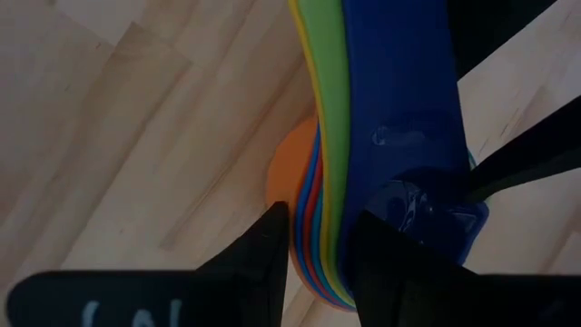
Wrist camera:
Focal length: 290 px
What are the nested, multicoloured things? They look like a stack of measuring cups or scoops with handles.
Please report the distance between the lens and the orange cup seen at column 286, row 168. roughly 4.8 inches
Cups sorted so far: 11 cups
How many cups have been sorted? 11 cups
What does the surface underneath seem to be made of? It seems to be made of light-coloured wood.
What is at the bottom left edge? Part of the black gripper
